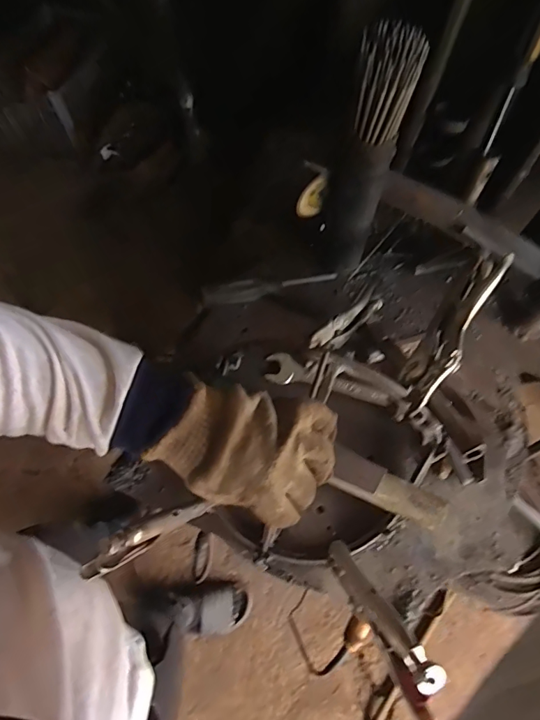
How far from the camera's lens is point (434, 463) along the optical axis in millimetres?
510

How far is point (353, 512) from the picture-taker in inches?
19.23

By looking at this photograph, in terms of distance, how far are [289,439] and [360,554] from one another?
0.20 meters

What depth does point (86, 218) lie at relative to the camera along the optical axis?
1.76 meters

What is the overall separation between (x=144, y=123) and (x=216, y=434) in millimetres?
1545

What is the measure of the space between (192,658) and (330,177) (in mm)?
1165

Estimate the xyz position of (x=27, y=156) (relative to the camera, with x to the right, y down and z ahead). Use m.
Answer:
(-0.859, -0.721, 1.630)

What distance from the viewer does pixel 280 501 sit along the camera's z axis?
36.3 cm

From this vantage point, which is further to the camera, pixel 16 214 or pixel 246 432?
pixel 16 214

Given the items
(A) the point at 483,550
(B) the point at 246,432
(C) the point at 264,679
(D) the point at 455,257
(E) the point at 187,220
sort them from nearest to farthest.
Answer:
1. (B) the point at 246,432
2. (A) the point at 483,550
3. (D) the point at 455,257
4. (C) the point at 264,679
5. (E) the point at 187,220

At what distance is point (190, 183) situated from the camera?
1.69 meters

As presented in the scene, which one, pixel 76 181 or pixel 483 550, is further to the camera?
pixel 76 181

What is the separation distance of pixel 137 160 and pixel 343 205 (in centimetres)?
127.8

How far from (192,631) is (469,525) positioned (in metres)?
0.91

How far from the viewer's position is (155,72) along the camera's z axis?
5.693 ft

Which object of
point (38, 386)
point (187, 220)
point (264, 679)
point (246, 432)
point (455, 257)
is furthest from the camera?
point (187, 220)

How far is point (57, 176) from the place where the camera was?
167.7cm

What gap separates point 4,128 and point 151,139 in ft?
1.63

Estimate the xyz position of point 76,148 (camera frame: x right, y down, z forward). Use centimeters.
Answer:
(-68.0, -74.4, 161.6)

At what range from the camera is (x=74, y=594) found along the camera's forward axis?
369mm

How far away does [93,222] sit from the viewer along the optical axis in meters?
1.76

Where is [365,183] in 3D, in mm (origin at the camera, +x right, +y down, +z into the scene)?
(102, -187, 489)

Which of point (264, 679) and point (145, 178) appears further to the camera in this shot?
point (145, 178)
